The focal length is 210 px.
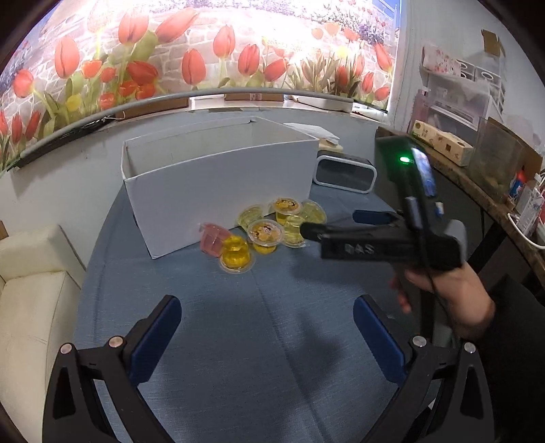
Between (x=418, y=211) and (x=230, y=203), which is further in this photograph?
(x=230, y=203)

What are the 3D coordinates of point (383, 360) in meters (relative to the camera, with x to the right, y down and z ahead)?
(0.050, 0.055, 0.070)

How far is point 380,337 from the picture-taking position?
0.249 feet

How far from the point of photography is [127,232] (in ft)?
0.931

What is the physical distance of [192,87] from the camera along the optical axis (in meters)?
0.403

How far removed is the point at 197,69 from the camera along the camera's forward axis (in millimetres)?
374

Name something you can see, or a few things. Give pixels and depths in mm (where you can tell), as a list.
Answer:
- cream sofa [31,293]
- white open box [218,191]: 253 mm
- cluttered wooden shelf [458,173]

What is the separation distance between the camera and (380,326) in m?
0.077

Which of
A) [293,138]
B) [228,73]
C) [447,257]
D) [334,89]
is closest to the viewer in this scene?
[447,257]

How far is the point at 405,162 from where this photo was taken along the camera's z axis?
12.7 centimetres

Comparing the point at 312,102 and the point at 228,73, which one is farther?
the point at 312,102

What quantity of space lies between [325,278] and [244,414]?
18.3cm

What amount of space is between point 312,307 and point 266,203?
17.2 cm

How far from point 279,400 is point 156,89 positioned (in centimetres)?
62.0

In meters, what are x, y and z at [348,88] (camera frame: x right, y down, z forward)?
(0.276, -0.513, 0.556)

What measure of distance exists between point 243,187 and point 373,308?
8.89 inches

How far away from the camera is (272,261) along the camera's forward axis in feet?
0.883

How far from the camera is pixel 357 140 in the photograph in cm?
66.8
